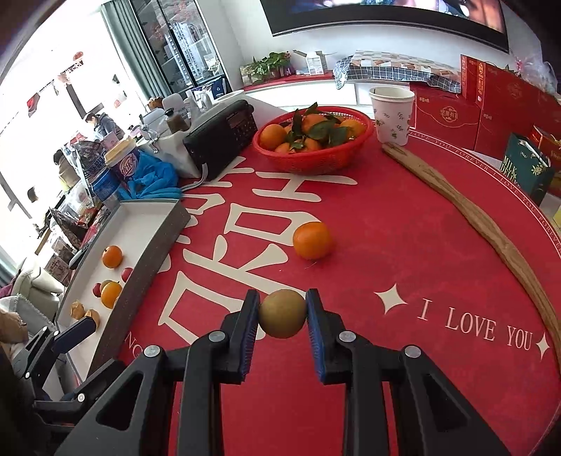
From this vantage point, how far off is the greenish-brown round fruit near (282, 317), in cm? Around 10.2 cm.
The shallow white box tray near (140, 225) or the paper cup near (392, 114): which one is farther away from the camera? That's the shallow white box tray.
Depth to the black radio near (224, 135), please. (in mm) Roughly 326 mm from the viewpoint.
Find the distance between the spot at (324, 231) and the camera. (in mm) That's 179 mm.
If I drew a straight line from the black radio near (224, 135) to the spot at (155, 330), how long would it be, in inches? About 12.2 in.
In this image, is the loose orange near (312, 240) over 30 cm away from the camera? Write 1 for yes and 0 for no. 0
